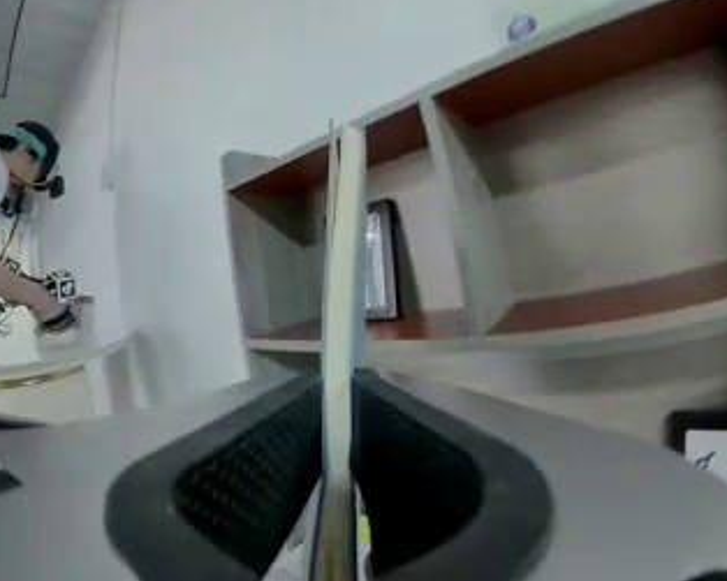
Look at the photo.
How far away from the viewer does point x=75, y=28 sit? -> approximately 144.6 centimeters
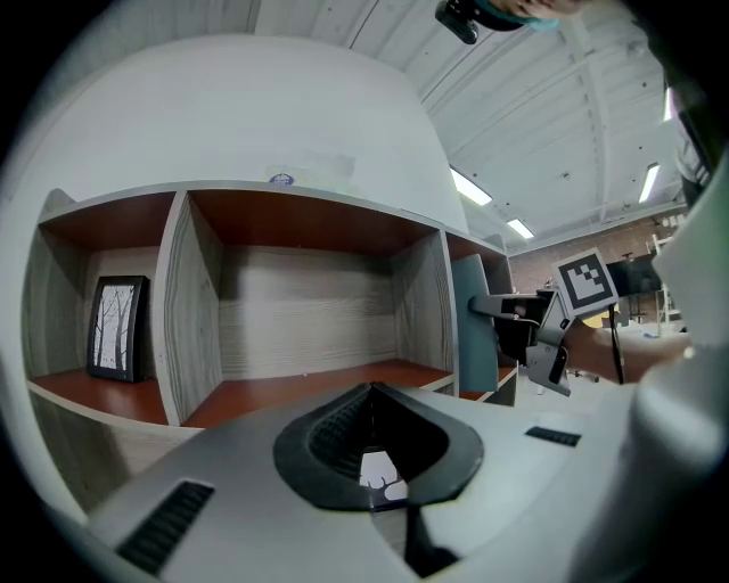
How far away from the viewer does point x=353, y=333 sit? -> approximately 28.9 centimeters
